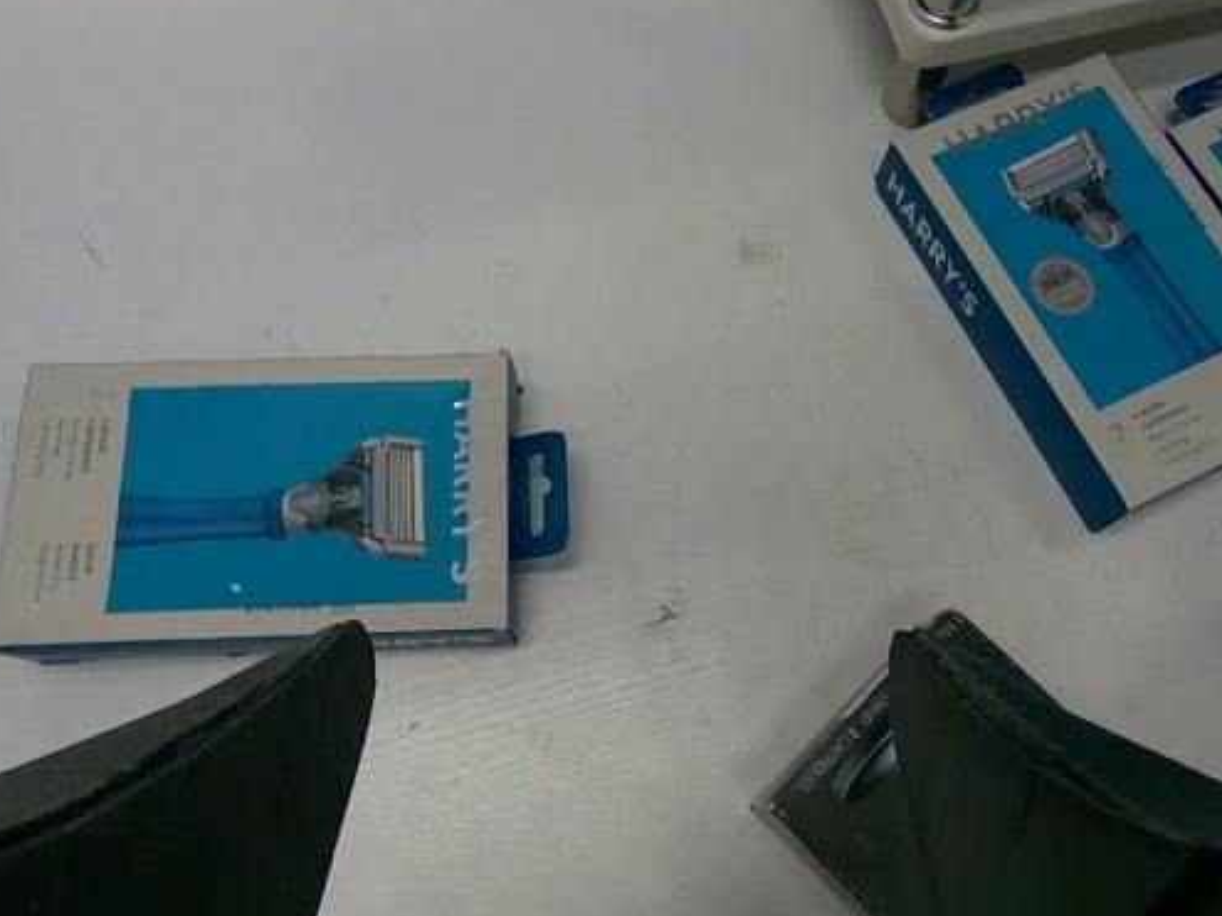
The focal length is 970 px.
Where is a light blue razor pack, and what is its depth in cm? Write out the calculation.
Pixel: (1151, 359)
Edges: (985, 96), (1220, 464)
Apparent span = sqrt((1220 - 985)^2 + (464 - 96)^2) = 437 px
Physical span: about 18.8 cm
Distance from the camera = focal length * physical span / apparent span = 970 * 18.8 / 437 = 41.7 cm
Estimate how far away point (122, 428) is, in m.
0.372
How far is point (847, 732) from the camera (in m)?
0.327
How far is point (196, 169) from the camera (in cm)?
44.3
